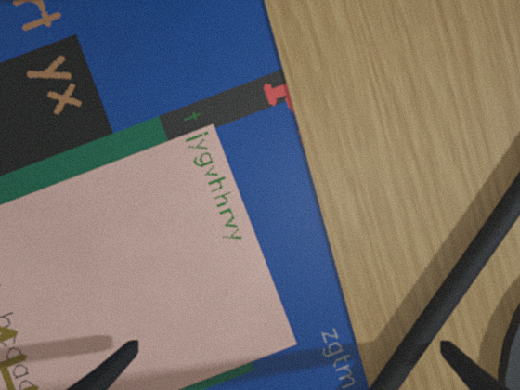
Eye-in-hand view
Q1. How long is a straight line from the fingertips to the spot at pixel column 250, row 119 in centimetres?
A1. 6 centimetres

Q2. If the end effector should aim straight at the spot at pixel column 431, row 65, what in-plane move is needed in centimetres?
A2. 4 centimetres right, 8 centimetres up

